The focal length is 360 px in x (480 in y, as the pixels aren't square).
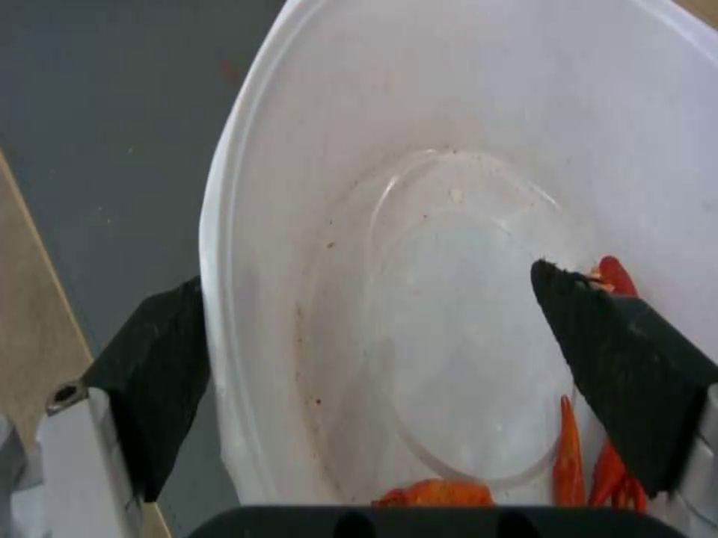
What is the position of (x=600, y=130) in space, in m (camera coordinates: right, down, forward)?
(0.129, -0.055, 0.191)

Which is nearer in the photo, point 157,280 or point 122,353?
point 122,353

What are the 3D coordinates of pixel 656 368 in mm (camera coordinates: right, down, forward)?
(66, 17, 79)

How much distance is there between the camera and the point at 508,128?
0.707 feet

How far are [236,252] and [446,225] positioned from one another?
0.139 metres

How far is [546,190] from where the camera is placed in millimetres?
222

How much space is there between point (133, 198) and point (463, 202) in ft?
0.641

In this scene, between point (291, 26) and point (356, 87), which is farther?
point (356, 87)

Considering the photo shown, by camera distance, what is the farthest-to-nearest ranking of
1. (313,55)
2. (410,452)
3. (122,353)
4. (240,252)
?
(410,452) → (313,55) → (240,252) → (122,353)

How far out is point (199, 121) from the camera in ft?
0.756

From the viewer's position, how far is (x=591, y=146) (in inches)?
7.76

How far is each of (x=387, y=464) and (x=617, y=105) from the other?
178 mm

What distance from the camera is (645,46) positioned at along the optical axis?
0.549ft

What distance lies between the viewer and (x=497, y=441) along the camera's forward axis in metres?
0.185

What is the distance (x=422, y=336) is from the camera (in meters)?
0.200

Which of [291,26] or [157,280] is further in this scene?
[157,280]

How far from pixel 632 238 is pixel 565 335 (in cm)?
12.3

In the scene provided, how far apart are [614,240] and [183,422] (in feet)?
0.728

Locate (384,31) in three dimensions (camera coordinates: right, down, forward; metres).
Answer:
(0.012, -0.085, 0.172)

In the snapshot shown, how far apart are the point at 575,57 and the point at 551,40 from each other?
14 mm

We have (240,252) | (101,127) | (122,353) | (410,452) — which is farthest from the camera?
(101,127)

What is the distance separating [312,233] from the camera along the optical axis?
19.8cm

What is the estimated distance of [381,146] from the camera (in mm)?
213
